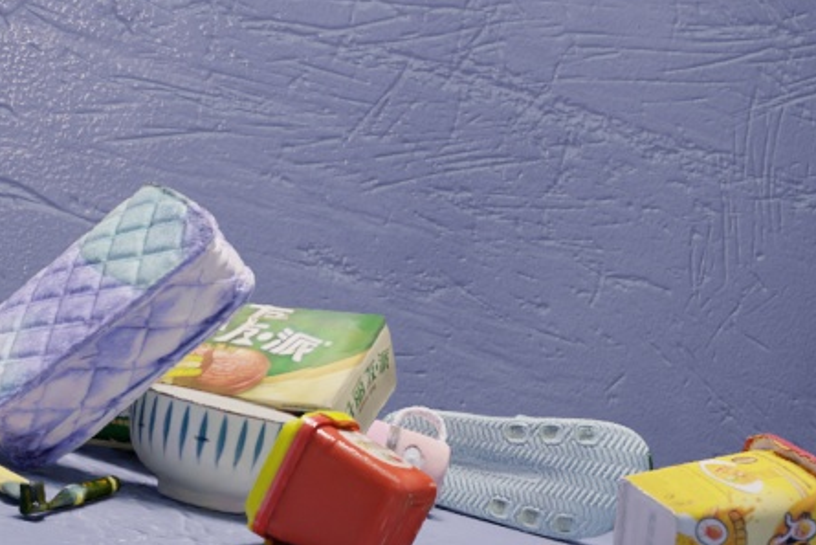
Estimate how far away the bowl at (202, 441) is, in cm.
105.9
